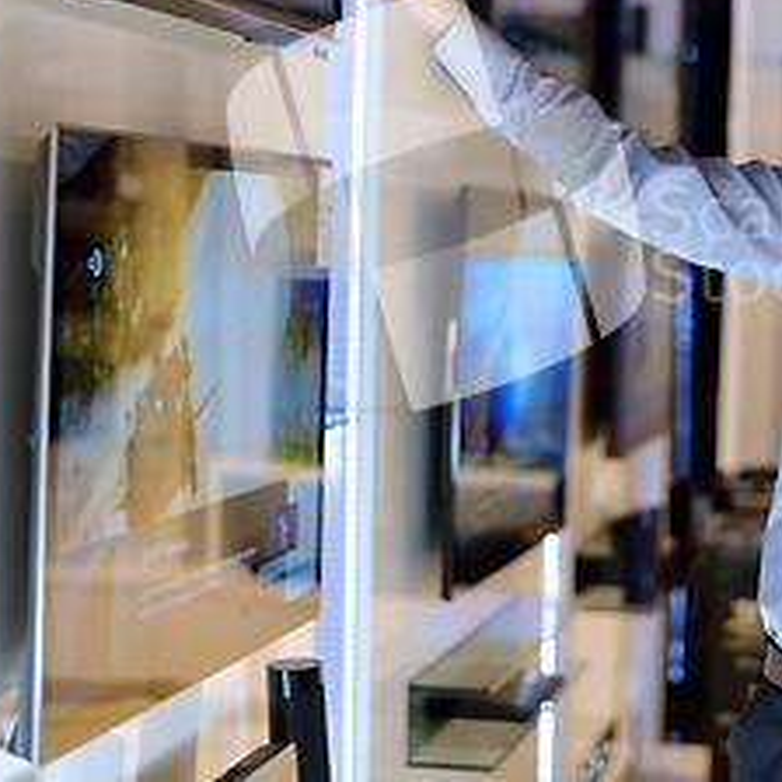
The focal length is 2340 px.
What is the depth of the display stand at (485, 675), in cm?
397.5
